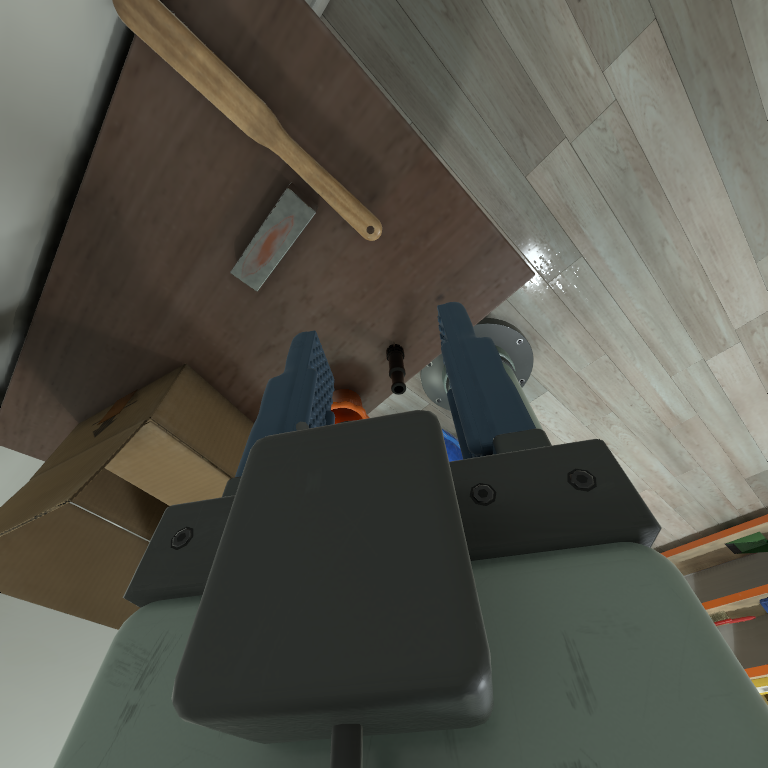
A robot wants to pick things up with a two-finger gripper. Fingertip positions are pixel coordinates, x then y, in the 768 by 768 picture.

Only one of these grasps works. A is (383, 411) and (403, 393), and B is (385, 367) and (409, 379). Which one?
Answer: B

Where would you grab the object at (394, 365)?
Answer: [[382, 374], [412, 371]]

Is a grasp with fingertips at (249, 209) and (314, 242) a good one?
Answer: Yes

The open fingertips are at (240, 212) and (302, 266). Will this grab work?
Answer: Yes

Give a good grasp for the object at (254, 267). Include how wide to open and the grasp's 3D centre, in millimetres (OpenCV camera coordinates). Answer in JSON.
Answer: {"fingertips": [[252, 220], [296, 254]], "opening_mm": 58, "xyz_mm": [-125, -167, 411]}

